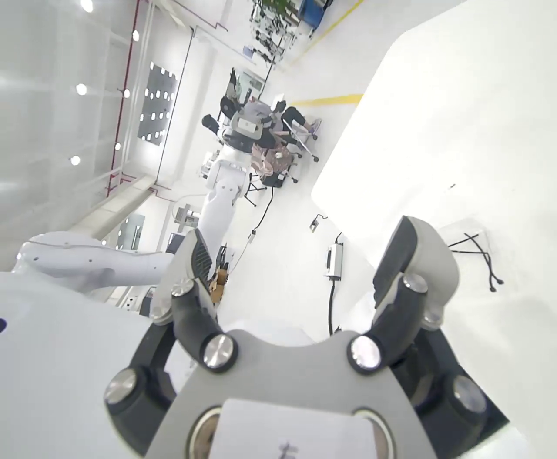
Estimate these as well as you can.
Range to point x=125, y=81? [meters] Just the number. 6.05
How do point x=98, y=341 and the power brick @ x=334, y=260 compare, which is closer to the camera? point x=98, y=341
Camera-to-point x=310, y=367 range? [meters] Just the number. 0.05
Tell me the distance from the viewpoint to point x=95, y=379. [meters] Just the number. 0.22
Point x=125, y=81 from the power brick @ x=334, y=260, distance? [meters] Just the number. 8.53
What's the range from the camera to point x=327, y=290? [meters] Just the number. 1.47
